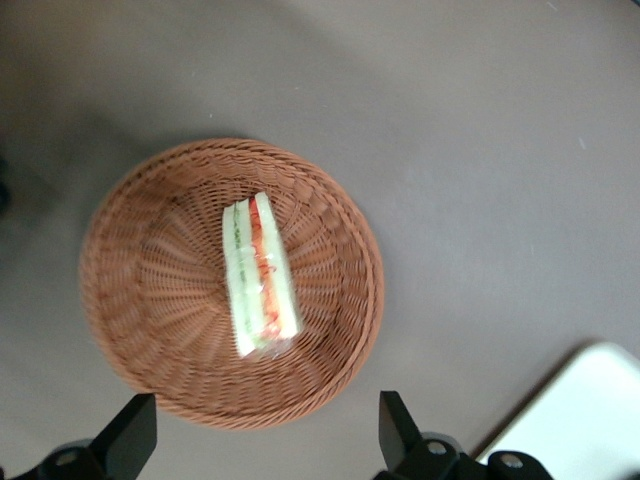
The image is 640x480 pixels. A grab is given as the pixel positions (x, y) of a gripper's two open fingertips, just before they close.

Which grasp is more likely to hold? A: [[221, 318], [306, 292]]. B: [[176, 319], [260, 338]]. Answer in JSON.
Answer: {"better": "A", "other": "finger_hits_object"}

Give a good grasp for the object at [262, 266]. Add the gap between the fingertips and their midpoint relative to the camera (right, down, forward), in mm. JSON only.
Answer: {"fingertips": [[222, 312], [301, 281]], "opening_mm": 73, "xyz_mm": [-51, 44, 326]}

